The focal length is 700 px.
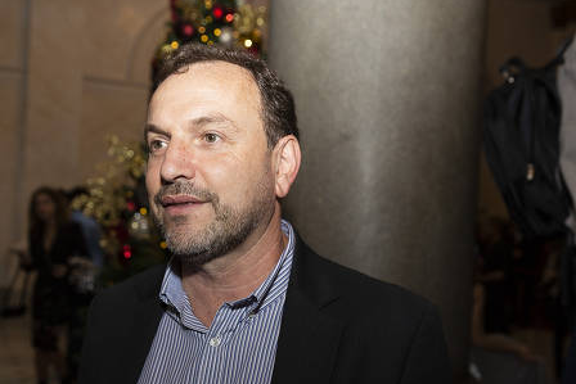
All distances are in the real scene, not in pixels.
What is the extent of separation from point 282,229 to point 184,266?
10.3 inches

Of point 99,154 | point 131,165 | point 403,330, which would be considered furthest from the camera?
point 99,154

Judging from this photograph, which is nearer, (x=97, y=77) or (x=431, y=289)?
(x=431, y=289)

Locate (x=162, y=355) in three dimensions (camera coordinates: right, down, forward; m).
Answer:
(-0.29, 0.37, 1.55)

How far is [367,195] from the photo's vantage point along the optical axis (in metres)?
2.49

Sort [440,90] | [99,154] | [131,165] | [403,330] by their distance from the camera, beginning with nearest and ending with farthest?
[403,330] < [440,90] < [131,165] < [99,154]

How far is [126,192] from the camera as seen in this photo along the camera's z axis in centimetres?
482

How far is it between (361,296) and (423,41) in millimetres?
1325

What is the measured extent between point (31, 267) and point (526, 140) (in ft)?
15.5

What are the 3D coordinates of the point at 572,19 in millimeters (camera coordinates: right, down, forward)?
(6424, -3874, 16794)

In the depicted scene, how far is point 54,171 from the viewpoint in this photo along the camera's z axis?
1143cm

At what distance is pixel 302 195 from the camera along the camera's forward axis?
2.56m

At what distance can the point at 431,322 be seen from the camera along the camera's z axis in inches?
57.4

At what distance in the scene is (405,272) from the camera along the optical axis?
99.6 inches

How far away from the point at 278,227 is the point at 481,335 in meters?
4.29

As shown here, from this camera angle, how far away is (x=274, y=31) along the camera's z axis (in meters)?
2.79

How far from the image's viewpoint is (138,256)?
169 inches

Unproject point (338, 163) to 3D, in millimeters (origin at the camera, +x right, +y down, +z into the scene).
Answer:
(177, -98, 2499)

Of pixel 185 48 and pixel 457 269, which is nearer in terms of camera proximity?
pixel 185 48

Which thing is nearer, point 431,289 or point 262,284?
point 262,284

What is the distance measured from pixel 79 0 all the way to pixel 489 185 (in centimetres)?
976

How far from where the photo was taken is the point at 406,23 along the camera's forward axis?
2535 mm

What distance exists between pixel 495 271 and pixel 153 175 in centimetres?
751
